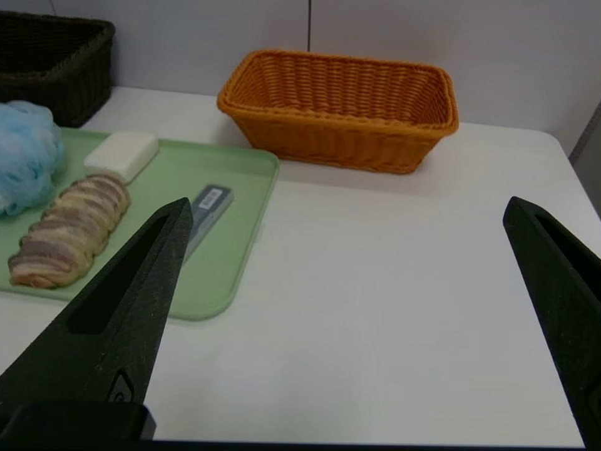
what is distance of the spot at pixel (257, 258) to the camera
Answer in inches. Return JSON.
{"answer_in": 16.6}
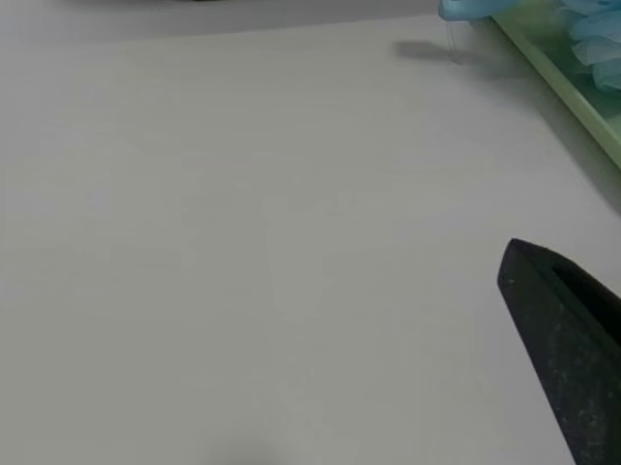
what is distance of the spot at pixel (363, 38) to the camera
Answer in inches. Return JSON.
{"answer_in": 16.2}
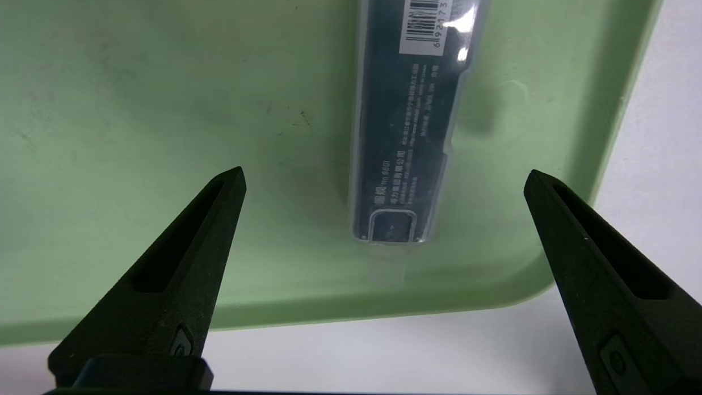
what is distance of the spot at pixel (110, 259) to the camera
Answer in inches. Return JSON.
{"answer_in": 7.5}
